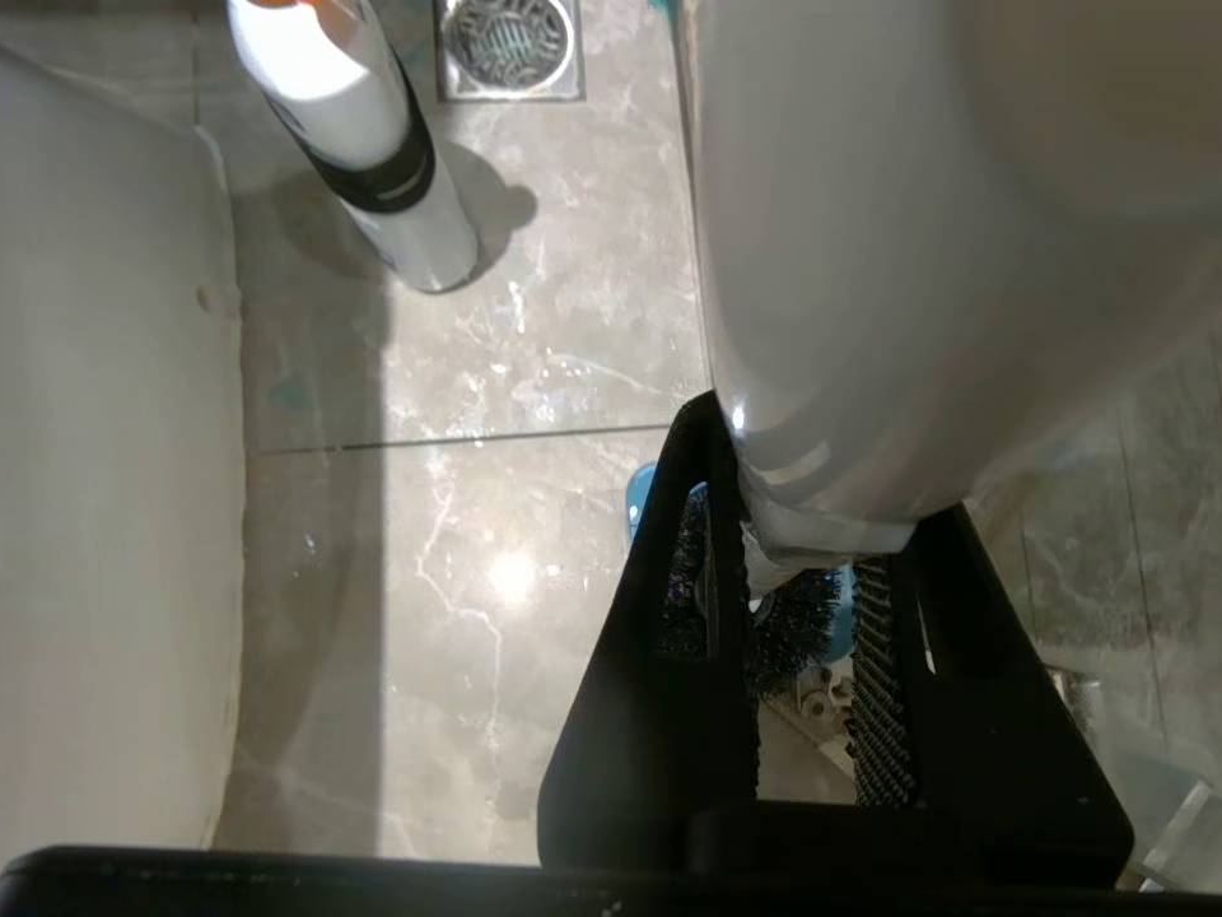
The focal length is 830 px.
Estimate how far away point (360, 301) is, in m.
0.556
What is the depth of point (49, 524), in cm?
37.3
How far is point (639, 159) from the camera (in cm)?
57.9
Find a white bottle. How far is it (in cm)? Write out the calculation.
Pixel: (365, 154)
Endpoints: (309, 159), (419, 105)
Apparent span = sqrt((419 - 309)**2 + (159 - 105)**2) = 123 px
Actual span ~ 5.6 cm
Depth = focal length * actual span / apparent span = 830 * 5.6 / 123 = 37.8 cm
